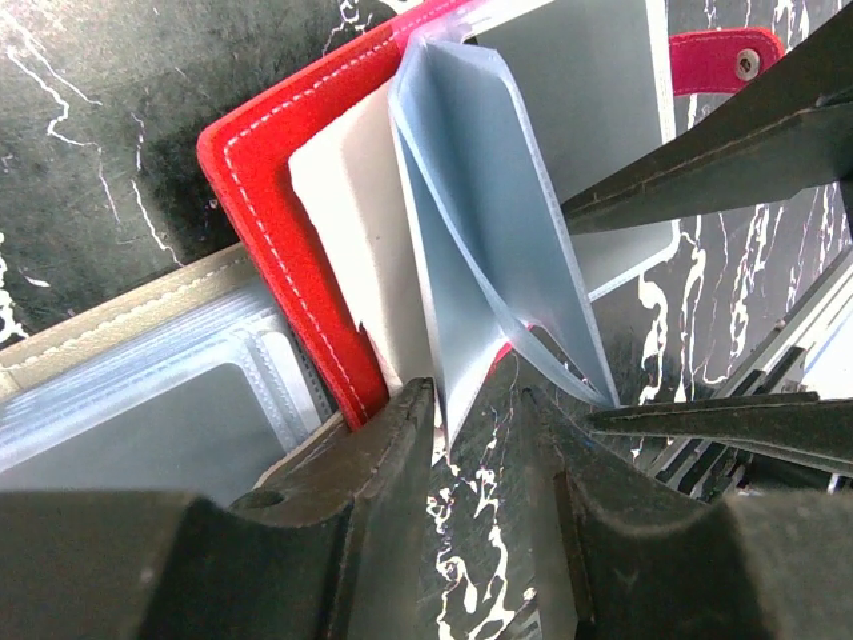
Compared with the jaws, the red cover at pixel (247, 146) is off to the left.
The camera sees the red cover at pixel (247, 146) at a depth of 9.5 centimeters.
